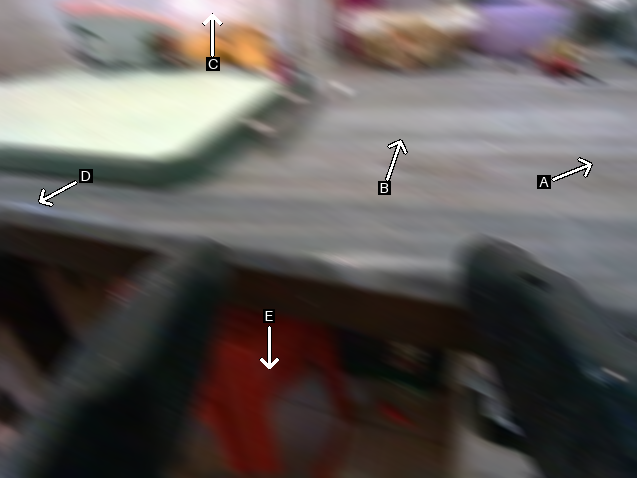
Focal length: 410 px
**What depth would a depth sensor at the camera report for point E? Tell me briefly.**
Roughly 47.5 cm from the viewpoint.

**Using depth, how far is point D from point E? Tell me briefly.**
Straight line: 30.1 cm.

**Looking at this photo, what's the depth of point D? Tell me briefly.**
Depth: 26.3 cm.

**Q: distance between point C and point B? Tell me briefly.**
I get 32.8 cm.

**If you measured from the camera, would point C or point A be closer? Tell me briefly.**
Point A is the nearer one.

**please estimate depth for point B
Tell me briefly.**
About 32.1 cm.

